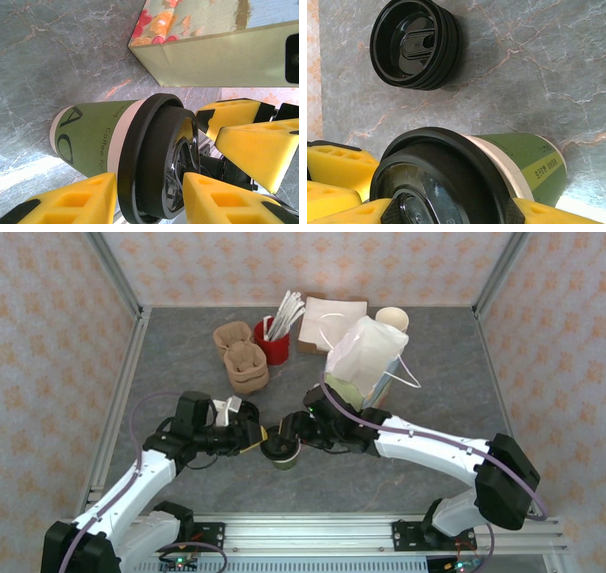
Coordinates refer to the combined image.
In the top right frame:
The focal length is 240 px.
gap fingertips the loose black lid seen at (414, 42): 187 millimeters.
